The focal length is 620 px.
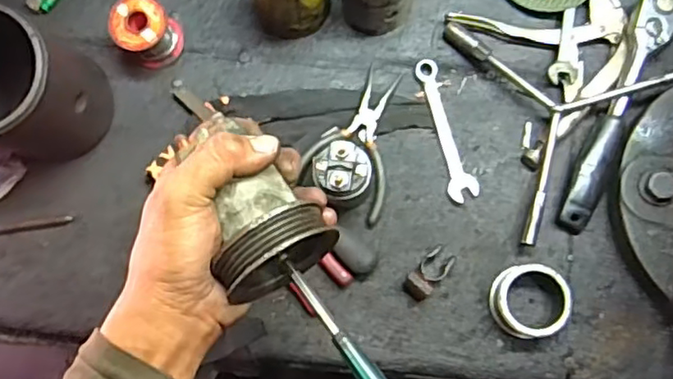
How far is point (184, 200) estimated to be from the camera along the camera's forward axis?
0.32 metres

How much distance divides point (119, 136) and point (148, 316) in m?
0.32

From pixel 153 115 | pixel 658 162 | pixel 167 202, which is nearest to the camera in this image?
pixel 167 202

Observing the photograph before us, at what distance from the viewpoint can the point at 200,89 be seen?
610 millimetres

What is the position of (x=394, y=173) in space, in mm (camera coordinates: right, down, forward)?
(55, -15, 588)

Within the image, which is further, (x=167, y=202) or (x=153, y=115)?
(x=153, y=115)

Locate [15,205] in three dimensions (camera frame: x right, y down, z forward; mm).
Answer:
(-315, 16, 605)

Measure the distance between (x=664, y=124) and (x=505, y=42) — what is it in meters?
0.16

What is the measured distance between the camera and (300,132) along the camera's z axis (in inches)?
23.06

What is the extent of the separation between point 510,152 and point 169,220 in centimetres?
36.8

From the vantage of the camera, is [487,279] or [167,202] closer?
[167,202]

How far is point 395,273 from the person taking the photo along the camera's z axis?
0.57m

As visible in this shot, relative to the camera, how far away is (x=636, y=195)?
54.0 cm

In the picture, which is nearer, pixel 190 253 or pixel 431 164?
pixel 190 253

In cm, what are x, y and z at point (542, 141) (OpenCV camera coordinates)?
(19.5, -4.5, 58.3)

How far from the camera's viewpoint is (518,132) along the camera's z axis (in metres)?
0.59

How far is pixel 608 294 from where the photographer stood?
21.82 inches

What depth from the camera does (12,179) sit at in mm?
604

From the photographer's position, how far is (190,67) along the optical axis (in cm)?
61.4

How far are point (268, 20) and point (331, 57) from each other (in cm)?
7.3

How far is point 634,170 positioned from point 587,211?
53mm

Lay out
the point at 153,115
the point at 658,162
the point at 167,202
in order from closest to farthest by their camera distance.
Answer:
the point at 167,202, the point at 658,162, the point at 153,115

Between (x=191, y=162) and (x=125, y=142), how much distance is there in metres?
0.30
